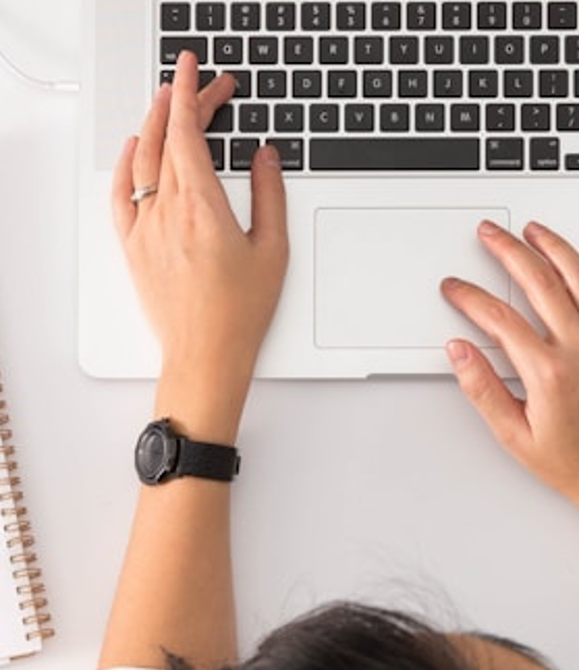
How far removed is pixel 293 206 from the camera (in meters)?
0.86

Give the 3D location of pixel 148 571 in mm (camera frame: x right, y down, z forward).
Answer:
(-81, 136, 830)

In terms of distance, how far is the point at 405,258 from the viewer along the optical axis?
0.86m

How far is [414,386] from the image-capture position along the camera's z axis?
2.86 ft

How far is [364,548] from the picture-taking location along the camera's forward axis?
2.83ft

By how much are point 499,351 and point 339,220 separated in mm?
124

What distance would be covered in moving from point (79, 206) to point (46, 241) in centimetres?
3

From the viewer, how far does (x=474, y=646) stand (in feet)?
2.29

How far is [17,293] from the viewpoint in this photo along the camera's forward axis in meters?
0.88

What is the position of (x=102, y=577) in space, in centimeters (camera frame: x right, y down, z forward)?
(-11, 15, 87)

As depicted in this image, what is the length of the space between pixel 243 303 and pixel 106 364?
0.09 metres

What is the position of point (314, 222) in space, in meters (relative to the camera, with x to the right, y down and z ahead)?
(0.02, -0.07, 0.86)

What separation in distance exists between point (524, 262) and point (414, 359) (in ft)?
0.29

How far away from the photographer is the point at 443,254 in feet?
2.82

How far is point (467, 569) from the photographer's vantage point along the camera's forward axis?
0.86 metres

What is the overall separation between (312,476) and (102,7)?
0.31m

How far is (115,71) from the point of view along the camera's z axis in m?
0.86

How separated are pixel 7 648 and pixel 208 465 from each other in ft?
0.54
